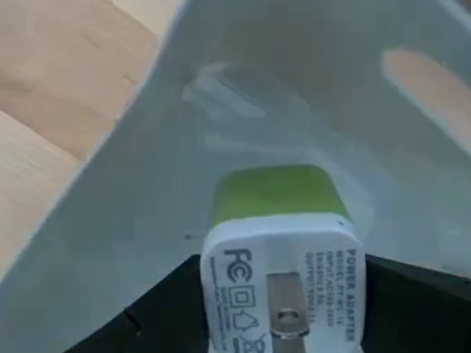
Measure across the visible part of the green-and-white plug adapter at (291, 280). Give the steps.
Physical size ~ 3.3 cm
Edges: (202, 280), (364, 280)
Size in pixels = 364 - 202 = 162 px
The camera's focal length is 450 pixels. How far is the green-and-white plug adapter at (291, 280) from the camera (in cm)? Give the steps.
Distance from the camera = focal length * physical size / size in pixels = 450 * 3.3 / 162 = 9.2 cm
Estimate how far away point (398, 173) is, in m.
0.158
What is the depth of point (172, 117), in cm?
14.2
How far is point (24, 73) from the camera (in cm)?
13.8
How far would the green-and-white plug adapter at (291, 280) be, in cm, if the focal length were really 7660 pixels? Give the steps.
Distance from the camera = focal length * physical size / size in pixels = 7660 * 3.3 / 162 = 156.0 cm
